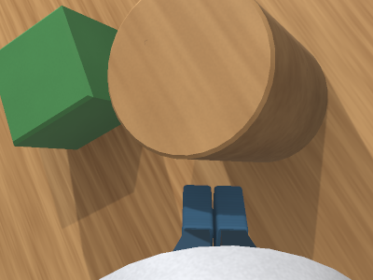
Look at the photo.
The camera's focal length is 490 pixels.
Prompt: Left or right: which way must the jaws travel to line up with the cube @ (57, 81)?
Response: left

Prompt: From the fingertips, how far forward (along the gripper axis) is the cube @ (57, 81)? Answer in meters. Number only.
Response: 0.049

